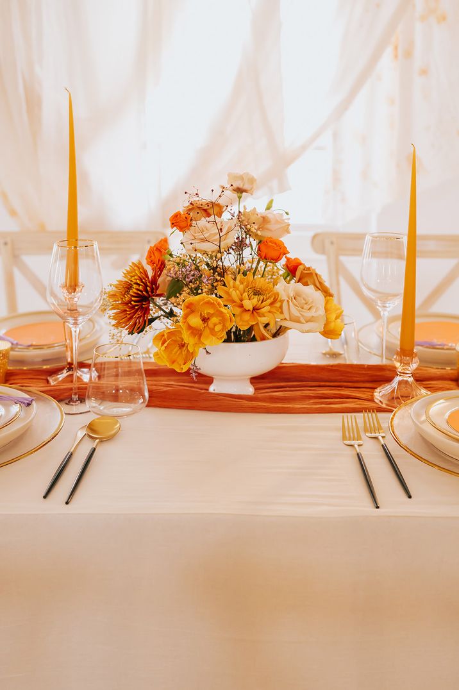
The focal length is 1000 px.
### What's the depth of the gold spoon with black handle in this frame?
Roughly 3.9 ft

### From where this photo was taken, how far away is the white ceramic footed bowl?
Roughly 4.2 ft

